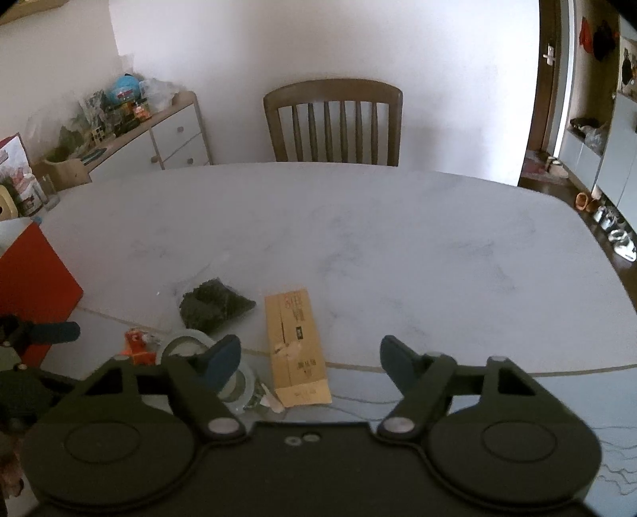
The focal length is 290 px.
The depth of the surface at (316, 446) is 2.0 in.
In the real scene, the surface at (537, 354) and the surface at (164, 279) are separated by 13.0 in, point to point.
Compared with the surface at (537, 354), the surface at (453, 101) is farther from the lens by 24.8 in.
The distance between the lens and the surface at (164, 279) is 10.4 in.
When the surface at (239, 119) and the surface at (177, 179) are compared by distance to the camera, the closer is the surface at (177, 179).
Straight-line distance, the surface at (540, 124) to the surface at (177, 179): 114.3 in.
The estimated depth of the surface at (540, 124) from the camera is 71.4 in.
